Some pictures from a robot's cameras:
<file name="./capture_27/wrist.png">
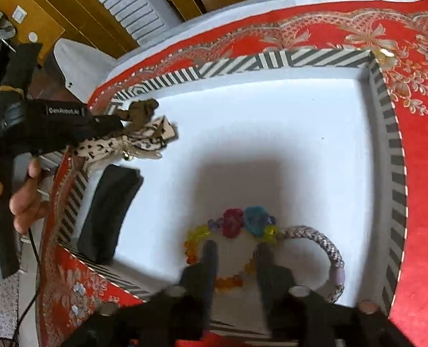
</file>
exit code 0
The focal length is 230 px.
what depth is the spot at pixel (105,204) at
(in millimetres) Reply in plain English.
Depth: 218 mm.
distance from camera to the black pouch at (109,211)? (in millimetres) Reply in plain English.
Somewhere near 218 mm.
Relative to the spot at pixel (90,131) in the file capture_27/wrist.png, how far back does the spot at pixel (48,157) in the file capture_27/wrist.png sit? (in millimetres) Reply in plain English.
Looks like 1916 mm.
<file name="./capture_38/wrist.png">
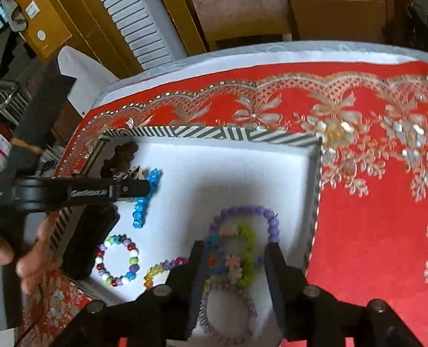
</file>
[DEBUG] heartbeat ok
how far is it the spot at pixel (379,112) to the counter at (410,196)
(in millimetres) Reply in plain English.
That's roughly 127 mm.
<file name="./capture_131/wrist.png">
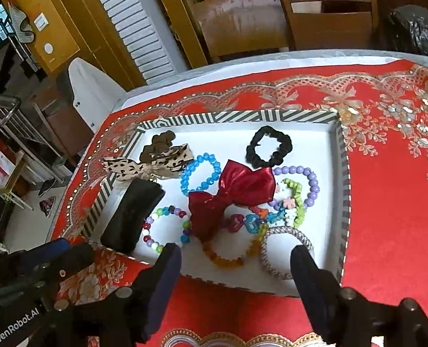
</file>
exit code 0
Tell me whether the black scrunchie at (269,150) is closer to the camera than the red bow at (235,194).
No
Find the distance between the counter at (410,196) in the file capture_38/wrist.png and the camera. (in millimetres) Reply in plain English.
About 167 mm.
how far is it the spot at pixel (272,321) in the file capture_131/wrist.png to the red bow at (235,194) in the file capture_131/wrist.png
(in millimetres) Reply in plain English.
roughly 140 mm
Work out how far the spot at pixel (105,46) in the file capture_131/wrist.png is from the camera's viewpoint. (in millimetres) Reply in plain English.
Looks like 902 mm.
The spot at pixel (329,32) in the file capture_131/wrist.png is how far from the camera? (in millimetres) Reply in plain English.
I'd say 638 mm.
